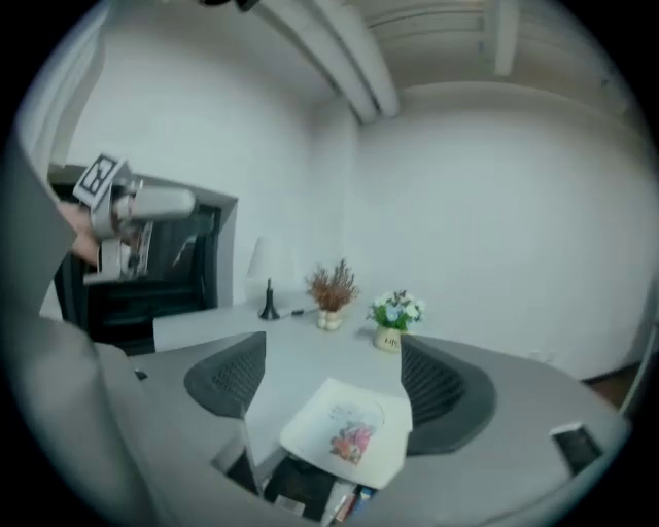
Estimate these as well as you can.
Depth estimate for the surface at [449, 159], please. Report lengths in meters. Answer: 0.808 meters
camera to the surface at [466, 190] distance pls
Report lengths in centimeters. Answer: 76.8 centimeters
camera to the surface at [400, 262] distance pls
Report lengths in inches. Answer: 41.3 inches
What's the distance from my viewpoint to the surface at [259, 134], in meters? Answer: 0.823 meters
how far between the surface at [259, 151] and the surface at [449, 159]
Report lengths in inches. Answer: 51.3 inches
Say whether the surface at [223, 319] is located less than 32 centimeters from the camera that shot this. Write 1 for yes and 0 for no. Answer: 0
